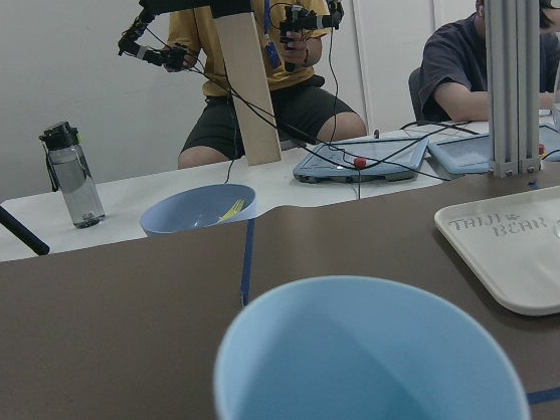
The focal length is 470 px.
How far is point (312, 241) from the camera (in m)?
0.585
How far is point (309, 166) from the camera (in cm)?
108.0
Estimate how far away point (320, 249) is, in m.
0.565
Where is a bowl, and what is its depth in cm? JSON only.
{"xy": [197, 208], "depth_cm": 84.2}
